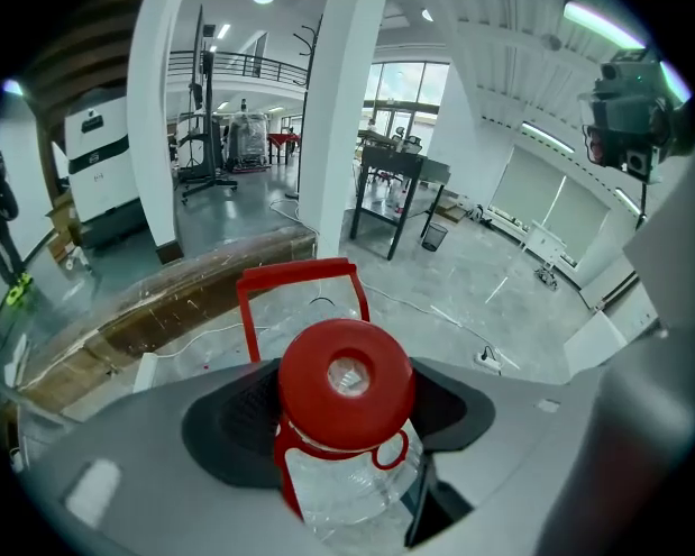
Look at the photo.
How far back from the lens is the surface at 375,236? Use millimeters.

1856 mm

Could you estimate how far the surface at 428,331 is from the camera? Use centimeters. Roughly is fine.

97 cm

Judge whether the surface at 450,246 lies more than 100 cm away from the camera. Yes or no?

Yes

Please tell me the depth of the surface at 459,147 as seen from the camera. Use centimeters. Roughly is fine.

380 cm

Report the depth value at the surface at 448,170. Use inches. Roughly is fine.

57 in

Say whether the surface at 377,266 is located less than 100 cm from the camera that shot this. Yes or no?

No

